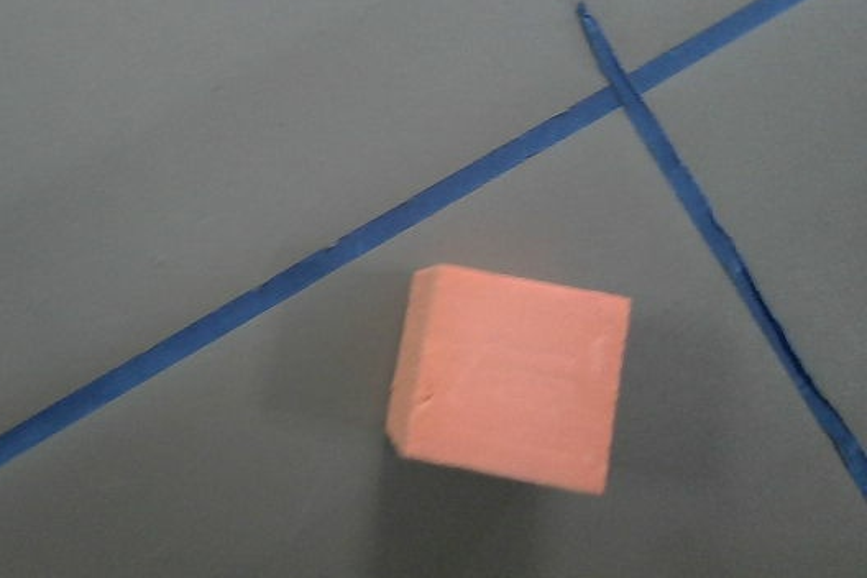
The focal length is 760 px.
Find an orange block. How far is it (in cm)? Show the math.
Location: (511, 362)
Endpoints: (491, 474), (526, 280)
Size in pixels = sqrt((526 - 491)^2 + (474 - 280)^2) = 197 px
Actual size: about 5.9 cm
Depth = focal length * actual size / size in pixels = 760 * 5.9 / 197 = 22.8 cm
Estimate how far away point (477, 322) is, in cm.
23.5
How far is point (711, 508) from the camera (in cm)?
28.9
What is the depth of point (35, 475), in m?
0.283
